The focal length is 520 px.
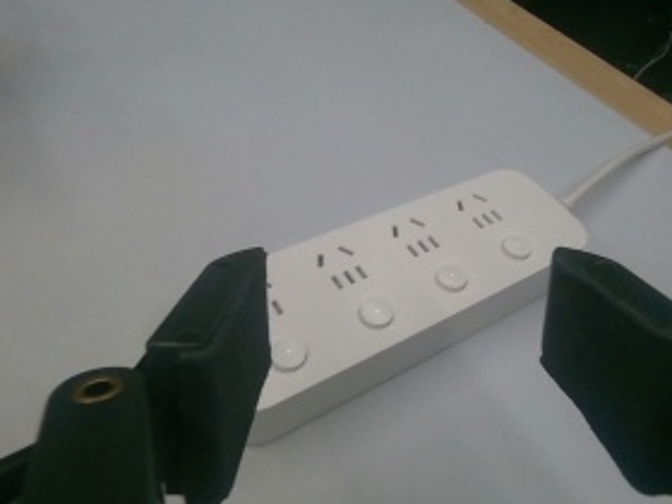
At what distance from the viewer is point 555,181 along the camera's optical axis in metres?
0.344

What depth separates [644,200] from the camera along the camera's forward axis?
340mm

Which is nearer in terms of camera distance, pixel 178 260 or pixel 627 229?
pixel 178 260

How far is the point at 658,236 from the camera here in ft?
1.045

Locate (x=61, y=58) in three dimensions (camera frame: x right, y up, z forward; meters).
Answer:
(-0.200, 0.141, 0.383)

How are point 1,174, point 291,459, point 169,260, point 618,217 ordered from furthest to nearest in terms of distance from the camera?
point 618,217 > point 1,174 > point 169,260 > point 291,459

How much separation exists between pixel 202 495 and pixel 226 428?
0.010m

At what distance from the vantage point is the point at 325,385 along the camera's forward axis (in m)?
0.205

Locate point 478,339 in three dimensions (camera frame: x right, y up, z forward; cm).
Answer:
(7.1, -4.4, 25.7)

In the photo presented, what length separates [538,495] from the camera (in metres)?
0.211

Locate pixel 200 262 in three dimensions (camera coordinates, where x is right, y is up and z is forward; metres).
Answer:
(-0.070, -0.006, 0.273)

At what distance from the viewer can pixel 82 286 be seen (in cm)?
25.6

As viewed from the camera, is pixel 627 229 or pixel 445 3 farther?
pixel 445 3

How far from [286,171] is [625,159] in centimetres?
23.1

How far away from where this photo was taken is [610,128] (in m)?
0.390

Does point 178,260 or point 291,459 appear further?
point 178,260

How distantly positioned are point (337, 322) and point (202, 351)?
152 millimetres

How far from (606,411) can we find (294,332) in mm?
145

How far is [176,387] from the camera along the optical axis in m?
0.070

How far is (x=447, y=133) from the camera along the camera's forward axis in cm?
36.8

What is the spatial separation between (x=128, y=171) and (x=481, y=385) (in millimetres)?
231

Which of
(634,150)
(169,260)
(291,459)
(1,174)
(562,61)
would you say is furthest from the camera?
(562,61)

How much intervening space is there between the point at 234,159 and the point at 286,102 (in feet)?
0.241
